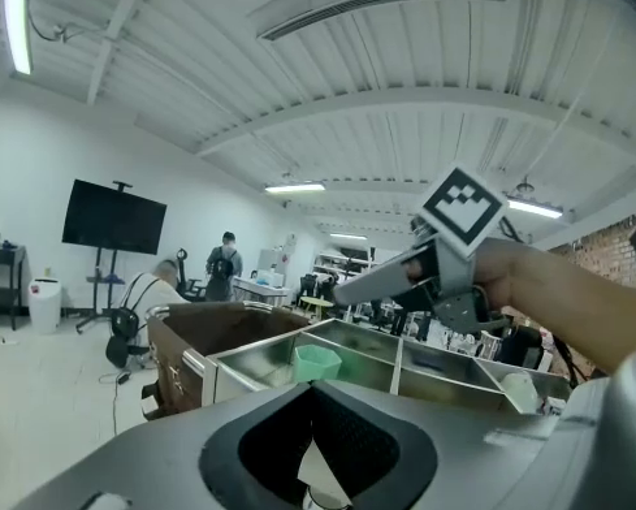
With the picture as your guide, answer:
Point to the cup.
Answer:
(316,361)

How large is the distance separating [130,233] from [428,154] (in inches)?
147.84

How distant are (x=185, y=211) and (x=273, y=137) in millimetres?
1786

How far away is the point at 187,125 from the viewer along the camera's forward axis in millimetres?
2242

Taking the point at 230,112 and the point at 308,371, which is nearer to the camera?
the point at 308,371

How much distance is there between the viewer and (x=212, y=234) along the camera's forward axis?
10.595ft

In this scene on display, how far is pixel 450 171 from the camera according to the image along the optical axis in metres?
0.16

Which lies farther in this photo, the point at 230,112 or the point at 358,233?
the point at 358,233

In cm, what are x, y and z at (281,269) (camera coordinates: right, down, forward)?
(-76.4, 31.1, 405.9)

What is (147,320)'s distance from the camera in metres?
0.29

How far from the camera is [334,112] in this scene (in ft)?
5.39

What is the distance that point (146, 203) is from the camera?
6.403 ft

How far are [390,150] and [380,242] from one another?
250.3 cm

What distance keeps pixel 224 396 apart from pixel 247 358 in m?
0.08

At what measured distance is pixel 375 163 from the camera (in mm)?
2656

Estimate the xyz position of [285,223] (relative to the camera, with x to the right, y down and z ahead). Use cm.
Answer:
(-78.4, -78.6, 472.6)

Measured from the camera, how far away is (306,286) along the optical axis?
183.44 inches

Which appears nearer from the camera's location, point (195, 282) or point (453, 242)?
point (453, 242)
